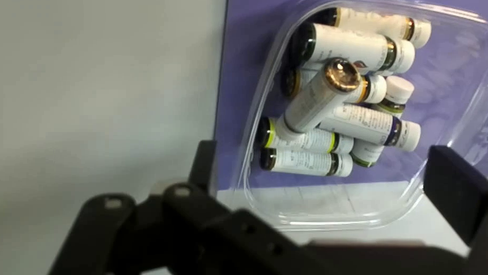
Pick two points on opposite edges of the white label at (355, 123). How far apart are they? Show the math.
Physical size ≈ 2.3 cm
Opposite edges: (352, 136), (361, 106)
Size in pixels = √((361 − 352)² + (136 − 106)²) = 31 px
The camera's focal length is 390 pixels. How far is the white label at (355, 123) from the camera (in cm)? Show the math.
Depth = focal length × physical size ÷ size in pixels = 390 × 2.3 ÷ 31 = 28.9 cm
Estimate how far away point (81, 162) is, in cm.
30.3
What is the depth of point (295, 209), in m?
0.382
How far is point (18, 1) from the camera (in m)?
0.229
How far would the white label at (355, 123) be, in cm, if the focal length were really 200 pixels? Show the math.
Depth = focal length × physical size ÷ size in pixels = 200 × 2.3 ÷ 31 = 14.8 cm
